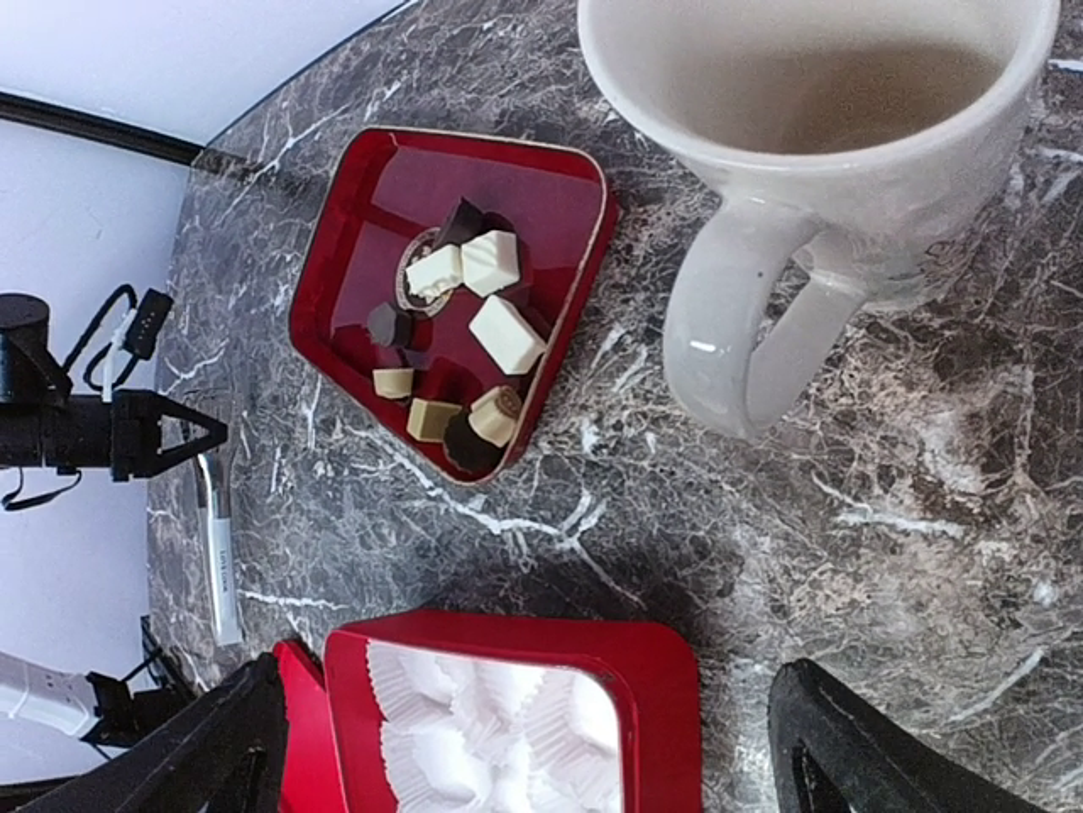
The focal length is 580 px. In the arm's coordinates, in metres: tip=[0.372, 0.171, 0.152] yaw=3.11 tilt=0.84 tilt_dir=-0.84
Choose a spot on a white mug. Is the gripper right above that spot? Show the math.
White mug: pixel (919, 77)
Spot straight below the gripper: (755, 578)
Offset right in the picture ≈ 0.083 m
Offset up in the picture ≈ 0.149 m
Picture right, in the arm's axes = (cos(yaw), sin(yaw)) = (cos(3.11), sin(3.11)) = (-1.000, 0.032)
Picture up, in the arm's axes = (-sin(yaw), cos(yaw)) = (-0.032, -1.000)
Move = offset right * picture right + offset up * picture up = 0.083 * (-1.000, 0.032) + 0.149 * (-0.032, -1.000) = (-0.088, -0.146) m
Target = tip + move = (0.372, 0.171) + (-0.088, -0.146) = (0.284, 0.025) m
Distance to move = sqrt((-0.088)^2 + (-0.146)^2) = 0.170 m
Lined up (within 0.02 m)? 0.170 >= 0.02, so no
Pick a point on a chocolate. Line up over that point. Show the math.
Chocolate: pixel (471, 453)
Spot straight below the gripper: (755, 578)
Offset right in the picture ≈ -0.125 m
Offset up in the picture ≈ 0.052 m
Picture right, in the arm's axes = (cos(yaw), sin(yaw)) = (cos(3.11), sin(3.11)) = (-1.000, 0.032)
Picture up, in the arm's axes = (-sin(yaw), cos(yaw)) = (-0.032, -1.000)
Move = offset right * picture right + offset up * picture up = -0.125 * (-1.000, 0.032) + 0.052 * (-0.032, -1.000) = (0.123, -0.056) m
Target = tip + move = (0.372, 0.171) + (0.123, -0.056) = (0.495, 0.115) m
Distance to move = sqrt(0.123^2 + (-0.056)^2) = 0.135 m
Lined up already (within 0.02 m)? 0.135 >= 0.02, so no
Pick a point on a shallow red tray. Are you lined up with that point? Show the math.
Shallow red tray: pixel (400, 182)
Spot straight below the gripper: (755, 578)
Offset right in the picture ≈ -0.211 m
Offset up in the picture ≈ 0.231 m
Picture right, in the arm's axes = (cos(yaw), sin(yaw)) = (cos(3.11), sin(3.11)) = (-1.000, 0.032)
Picture up, in the arm's axes = (-sin(yaw), cos(yaw)) = (-0.032, -1.000)
Move = offset right * picture right + offset up * picture up = -0.211 * (-1.000, 0.032) + 0.231 * (-0.032, -1.000) = (0.204, -0.238) m
Target = tip + move = (0.372, 0.171) + (0.204, -0.238) = (0.576, -0.067) m
Distance to move = sqrt(0.204^2 + (-0.238)^2) = 0.313 m
Lined up (within 0.02 m)? 0.313 >= 0.02, so no
